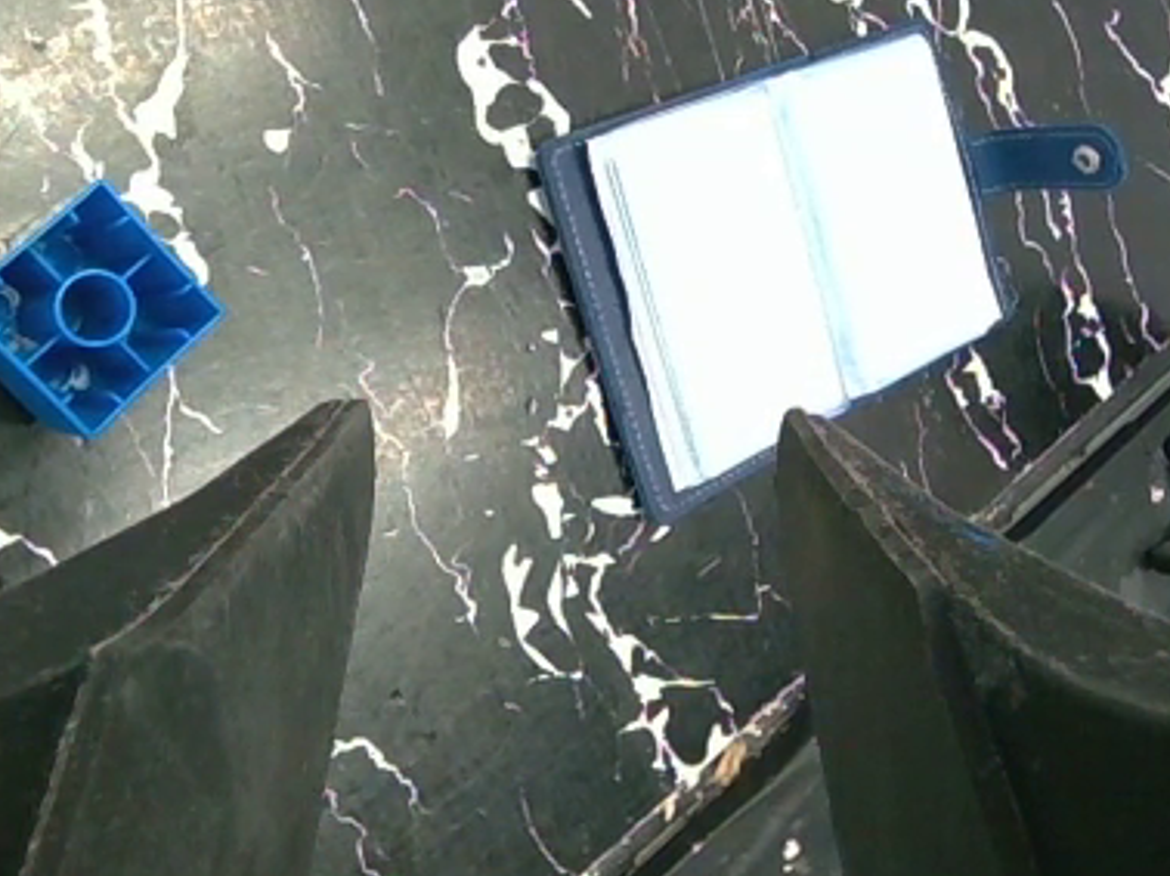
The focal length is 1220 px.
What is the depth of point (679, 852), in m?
0.33
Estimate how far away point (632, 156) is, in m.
0.31
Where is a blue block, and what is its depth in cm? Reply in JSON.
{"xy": [91, 307], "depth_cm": 21.1}
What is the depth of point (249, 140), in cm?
26.5
